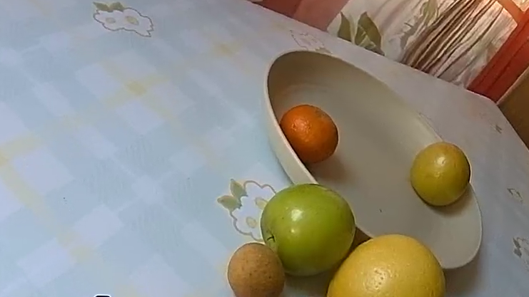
Query: If the photo were rotated 90 degrees clockwise, which would be further left: the small tan fruit located at column 254, row 271 or the green apple?
[A] the small tan fruit [B] the green apple
Result: A
Query: Would cropping away the right half of the photo leave the cream plate located at column 385, row 133 in it?
[A] yes [B] no
Result: B
